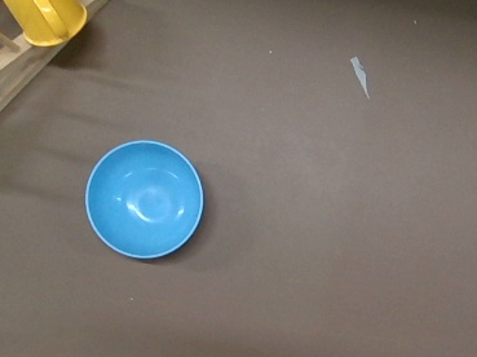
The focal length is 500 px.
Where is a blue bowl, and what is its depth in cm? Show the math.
Pixel: (144, 190)
Edges: (85, 199), (202, 199)
Size in pixels = 202 − 85 = 117 px
Real size ≈ 13.3 cm
Depth = focal length × real size ÷ size in pixels = 500 × 13.3 ÷ 117 = 56.8 cm
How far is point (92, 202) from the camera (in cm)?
57.7
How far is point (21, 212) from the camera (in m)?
0.622
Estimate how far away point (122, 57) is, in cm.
61.8
